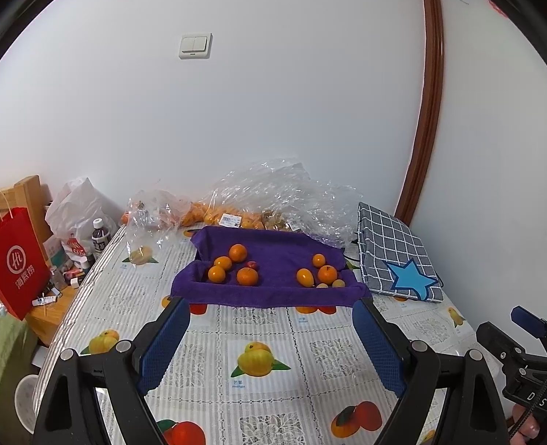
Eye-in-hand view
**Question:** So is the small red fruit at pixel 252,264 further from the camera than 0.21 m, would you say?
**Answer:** yes

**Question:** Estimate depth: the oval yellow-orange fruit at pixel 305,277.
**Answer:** 0.444 m

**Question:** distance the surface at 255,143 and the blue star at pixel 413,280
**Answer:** 0.580 m

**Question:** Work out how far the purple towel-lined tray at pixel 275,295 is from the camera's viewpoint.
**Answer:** 0.387 m

